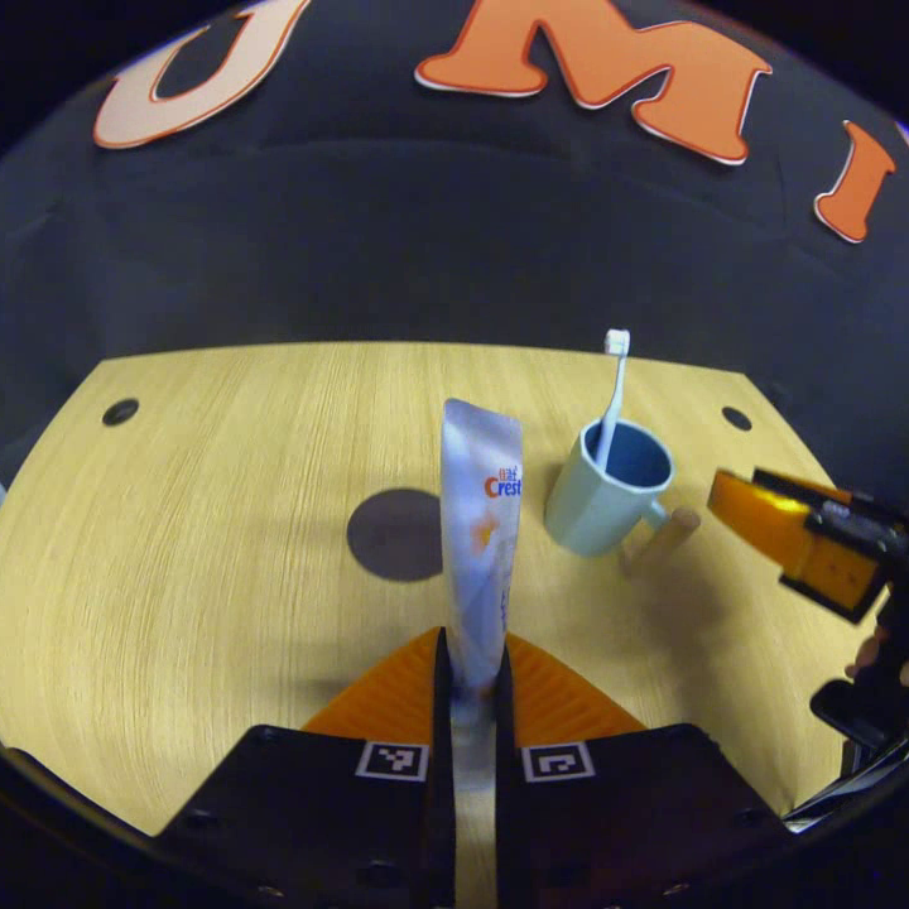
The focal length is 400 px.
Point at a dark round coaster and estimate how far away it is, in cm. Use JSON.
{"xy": [394, 528], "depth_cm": 31.6}
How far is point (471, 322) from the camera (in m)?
0.516
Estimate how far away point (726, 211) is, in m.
0.355
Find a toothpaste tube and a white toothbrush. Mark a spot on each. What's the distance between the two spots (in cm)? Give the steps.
Toothpaste tube: at (477, 431), depth ≈ 10.6 cm
White toothbrush: at (606, 424), depth ≈ 28.8 cm
Gap across the image ≈ 10.2 cm
Depth gap = 28.8 − 10.6 = 18.2 cm
Distance = √(gap across the image² + depth gap²) = √(10.2² + 18.2²) = 20.9 cm
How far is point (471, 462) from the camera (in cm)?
10.4
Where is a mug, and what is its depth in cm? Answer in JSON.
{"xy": [601, 500], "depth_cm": 27.4}
